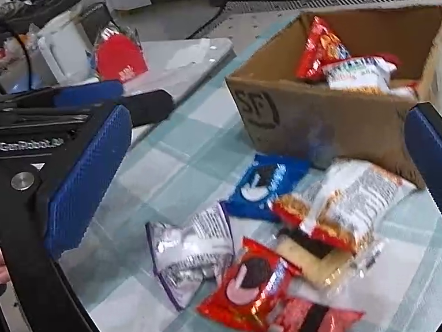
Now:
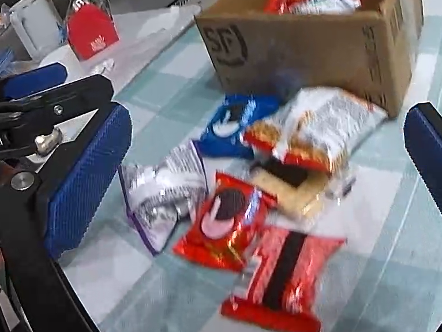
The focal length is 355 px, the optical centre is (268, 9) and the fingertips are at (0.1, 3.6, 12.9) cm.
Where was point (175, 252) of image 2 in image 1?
[200, 312]
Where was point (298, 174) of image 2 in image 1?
[324, 248]
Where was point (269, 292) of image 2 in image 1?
out of view
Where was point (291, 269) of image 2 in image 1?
out of view
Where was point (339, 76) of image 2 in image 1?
[370, 150]
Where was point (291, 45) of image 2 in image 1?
[323, 116]
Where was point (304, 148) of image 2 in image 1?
[332, 226]
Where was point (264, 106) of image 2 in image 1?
[294, 170]
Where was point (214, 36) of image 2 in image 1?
[246, 98]
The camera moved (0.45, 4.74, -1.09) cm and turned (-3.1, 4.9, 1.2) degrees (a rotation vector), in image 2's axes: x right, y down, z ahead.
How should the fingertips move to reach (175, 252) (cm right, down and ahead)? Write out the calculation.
Match in image 1: (200, 312)
Lens distortion: too large to triangulate
Depth by eye ≈ 23.9 cm
Right of the camera ≈ -7.8 cm
Down from the camera ≈ 20.3 cm
Offset = (right, down, depth) − fingertips = (-7.8, 20.3, 23.9) − (0.1, 3.6, 12.9) = (-7.9, 16.7, 11.0) cm
Between the fingers? no
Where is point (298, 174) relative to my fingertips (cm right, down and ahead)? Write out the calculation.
Match in image 1: (324, 248)
Lens distortion: too large to triangulate
Depth by eye ≈ 27.5 cm
Right of the camera ≈ 2.6 cm
Down from the camera ≈ 13.8 cm
Offset = (right, down, depth) − fingertips = (2.6, 13.8, 27.5) − (0.1, 3.6, 12.9) = (2.5, 10.2, 14.6) cm
Between the fingers? no
